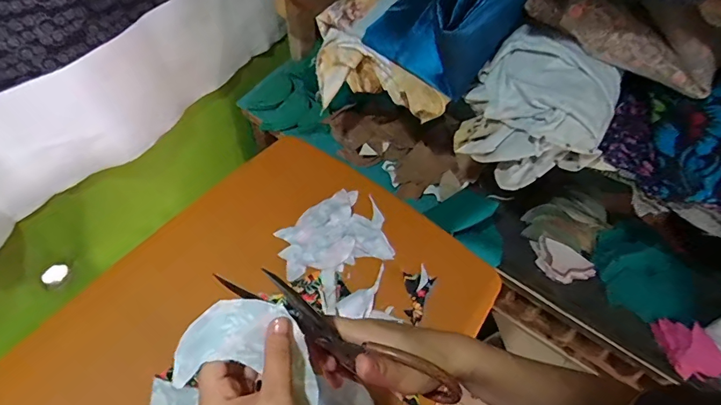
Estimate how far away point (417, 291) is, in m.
0.64
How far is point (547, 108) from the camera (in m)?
0.55
